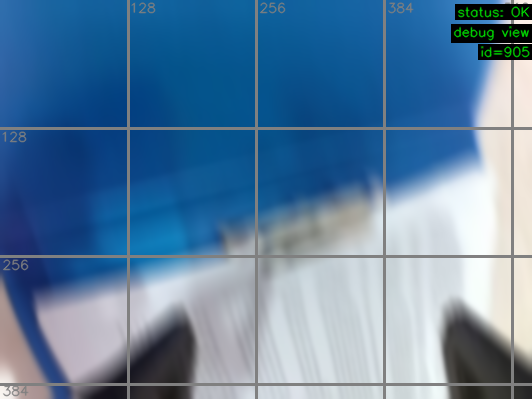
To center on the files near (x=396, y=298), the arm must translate right.
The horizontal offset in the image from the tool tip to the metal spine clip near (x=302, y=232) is 0.007 meters to the left.
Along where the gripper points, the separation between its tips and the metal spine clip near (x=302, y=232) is 0.085 meters.
